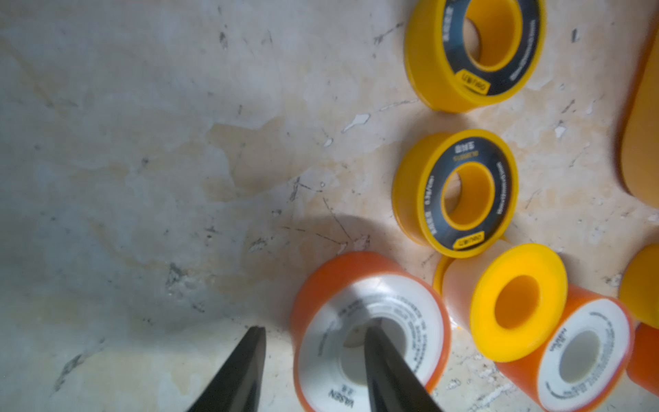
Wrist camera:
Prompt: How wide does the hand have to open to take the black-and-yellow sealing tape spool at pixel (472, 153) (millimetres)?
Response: 60

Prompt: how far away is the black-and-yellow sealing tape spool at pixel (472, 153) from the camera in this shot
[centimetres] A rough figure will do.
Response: 10

